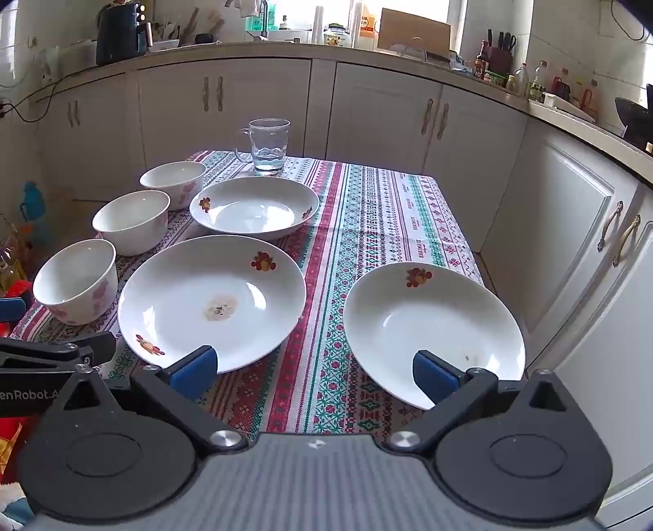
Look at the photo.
- is the smaller white floral plate seen at [432, 327] further away than 60 cm from cam
- no
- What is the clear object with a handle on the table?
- A glass mug
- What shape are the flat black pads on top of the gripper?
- Round
- Quick one: depth of the point at [132, 213]?
- 37.0 cm
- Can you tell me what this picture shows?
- A gripper with blue-tipped fingers faces a kitchen table with a patterned cloth, set with white floral dishes and a glass mug, with pale cabinets behind.
- If I drew a straight line from the smaller white floral plate seen at [432, 327] to the point at [375, 33], how long would it be?
- 146.2 cm
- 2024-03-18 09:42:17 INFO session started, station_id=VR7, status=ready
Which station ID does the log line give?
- The station ID in the log line is VR7.
